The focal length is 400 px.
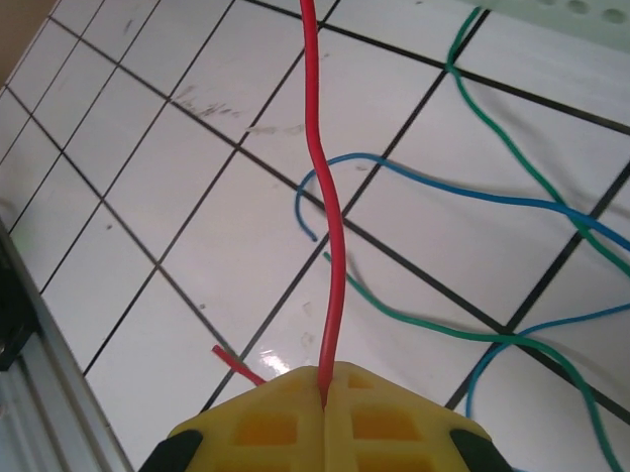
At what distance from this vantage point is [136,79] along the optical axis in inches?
14.06

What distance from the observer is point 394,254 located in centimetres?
20.1

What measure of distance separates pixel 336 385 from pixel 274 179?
188 millimetres

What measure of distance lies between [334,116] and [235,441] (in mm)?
209

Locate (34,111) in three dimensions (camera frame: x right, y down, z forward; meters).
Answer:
(-0.307, -0.137, 0.436)

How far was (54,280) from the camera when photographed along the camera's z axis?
333 mm

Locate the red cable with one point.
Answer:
(313, 86)

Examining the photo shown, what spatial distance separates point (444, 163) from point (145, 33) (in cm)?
31.9

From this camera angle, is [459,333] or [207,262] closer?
[459,333]

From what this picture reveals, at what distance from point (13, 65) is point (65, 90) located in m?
0.164

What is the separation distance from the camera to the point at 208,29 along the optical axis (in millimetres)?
327

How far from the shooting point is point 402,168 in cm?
21.2

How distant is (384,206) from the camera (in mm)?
211

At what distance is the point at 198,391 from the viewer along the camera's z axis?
234 mm

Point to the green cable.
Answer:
(425, 324)

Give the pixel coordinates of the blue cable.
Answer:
(467, 193)

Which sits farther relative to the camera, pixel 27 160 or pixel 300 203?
pixel 27 160

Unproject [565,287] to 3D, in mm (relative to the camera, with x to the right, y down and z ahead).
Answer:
(104, 21, 163)

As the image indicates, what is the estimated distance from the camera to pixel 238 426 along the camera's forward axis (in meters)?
0.066

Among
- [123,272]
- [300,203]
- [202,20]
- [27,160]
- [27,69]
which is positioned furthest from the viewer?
[27,69]
